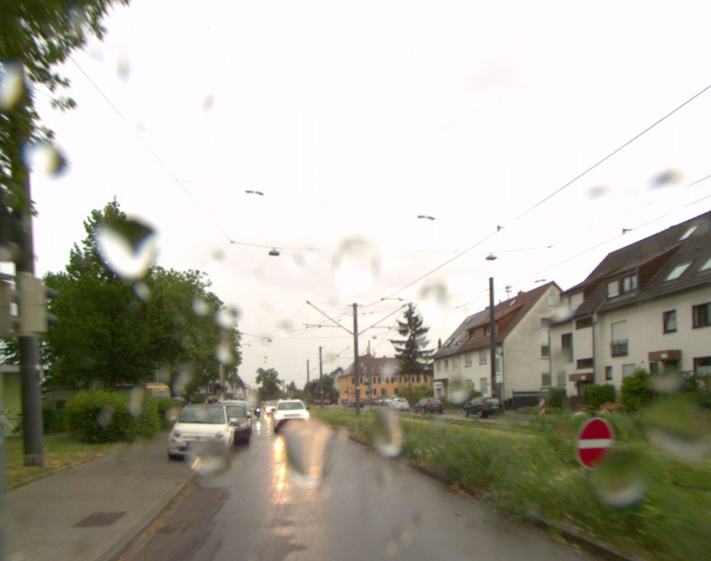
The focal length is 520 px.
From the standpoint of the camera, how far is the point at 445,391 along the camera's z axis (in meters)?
64.8

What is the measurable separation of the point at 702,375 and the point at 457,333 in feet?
140

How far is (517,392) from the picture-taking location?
4389cm

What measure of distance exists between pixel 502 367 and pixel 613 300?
15831mm

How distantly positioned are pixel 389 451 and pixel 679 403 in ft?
63.0

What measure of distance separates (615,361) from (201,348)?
38005mm

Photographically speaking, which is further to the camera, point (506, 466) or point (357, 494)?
point (357, 494)

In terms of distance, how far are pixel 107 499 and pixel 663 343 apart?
102 feet

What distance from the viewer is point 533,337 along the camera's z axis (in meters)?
50.1

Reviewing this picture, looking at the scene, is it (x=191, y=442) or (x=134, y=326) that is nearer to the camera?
(x=191, y=442)

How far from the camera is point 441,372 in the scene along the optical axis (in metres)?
66.2

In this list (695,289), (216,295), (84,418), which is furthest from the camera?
(216,295)

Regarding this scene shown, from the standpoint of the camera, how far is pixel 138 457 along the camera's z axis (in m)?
14.0

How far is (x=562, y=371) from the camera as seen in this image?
131ft

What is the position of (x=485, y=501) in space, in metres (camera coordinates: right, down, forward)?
(1.87, 3.14, 7.04)

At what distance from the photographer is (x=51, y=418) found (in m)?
21.8

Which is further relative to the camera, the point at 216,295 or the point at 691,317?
the point at 216,295

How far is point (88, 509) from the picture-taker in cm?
739

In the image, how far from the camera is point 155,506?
758cm

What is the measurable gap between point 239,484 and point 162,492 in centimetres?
156

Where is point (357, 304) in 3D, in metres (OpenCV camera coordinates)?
(0.06, 1.59, 31.85)

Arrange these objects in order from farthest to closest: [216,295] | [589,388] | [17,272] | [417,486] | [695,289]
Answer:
1. [216,295]
2. [589,388]
3. [695,289]
4. [417,486]
5. [17,272]

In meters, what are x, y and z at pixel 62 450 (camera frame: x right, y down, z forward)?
(-8.95, 5.06, 14.53)
